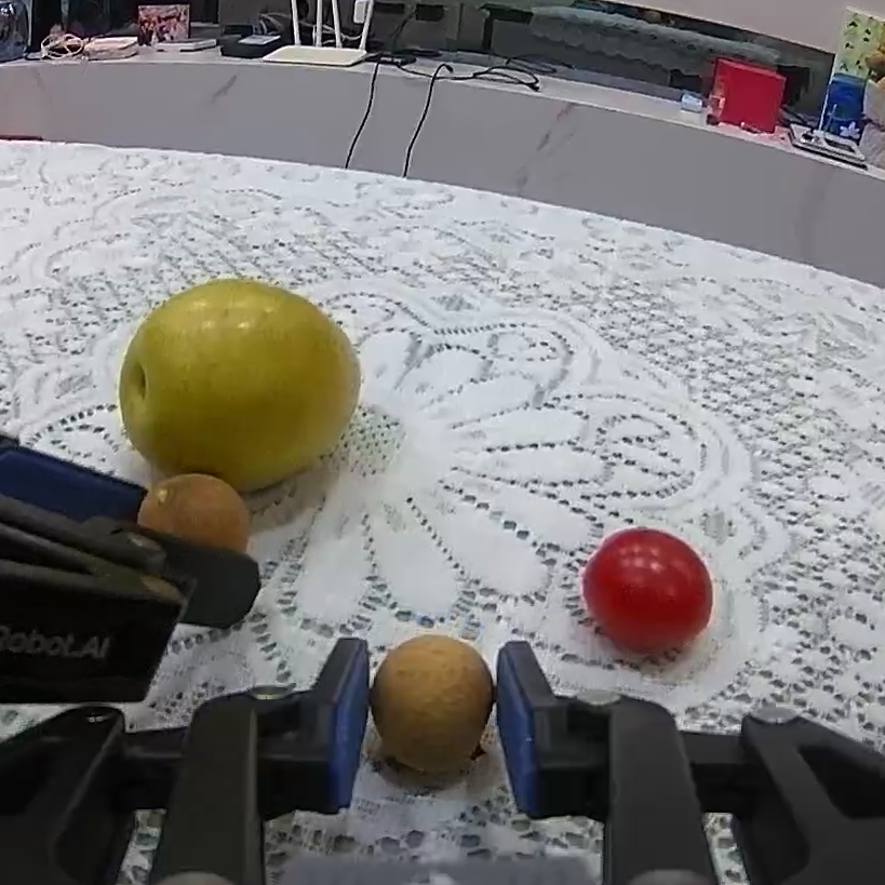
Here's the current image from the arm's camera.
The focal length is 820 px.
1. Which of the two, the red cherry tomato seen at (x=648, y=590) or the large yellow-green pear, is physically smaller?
red cherry tomato
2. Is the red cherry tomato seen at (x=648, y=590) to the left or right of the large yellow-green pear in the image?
right
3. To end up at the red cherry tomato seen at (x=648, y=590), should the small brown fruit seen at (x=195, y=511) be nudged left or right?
right
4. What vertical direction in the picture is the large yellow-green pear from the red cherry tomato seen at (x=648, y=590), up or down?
up
